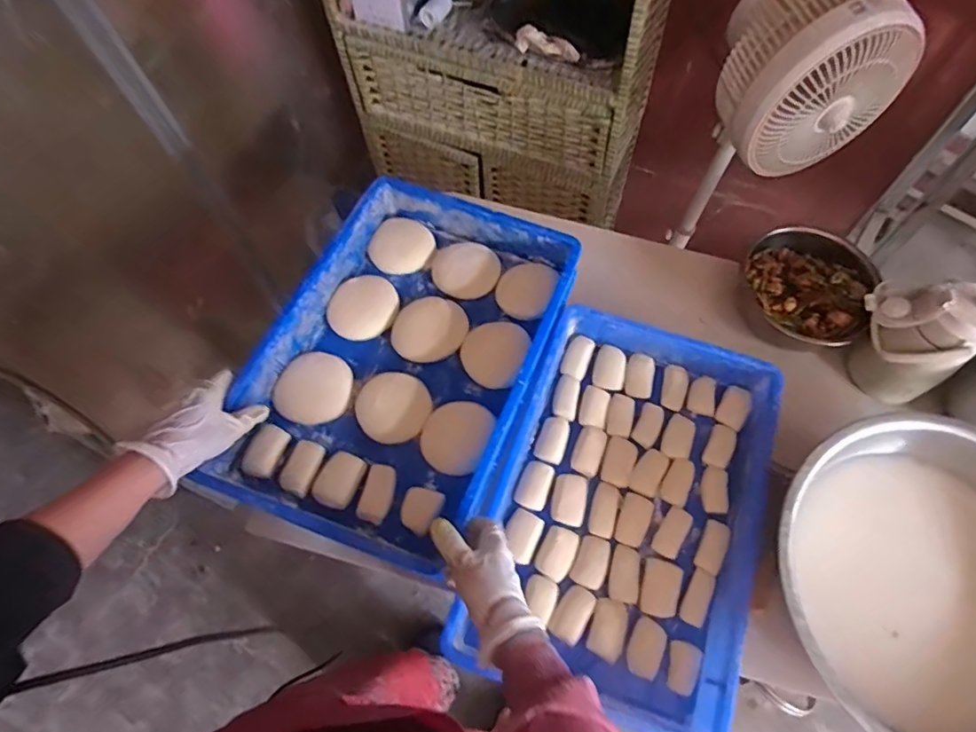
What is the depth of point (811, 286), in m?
0.72
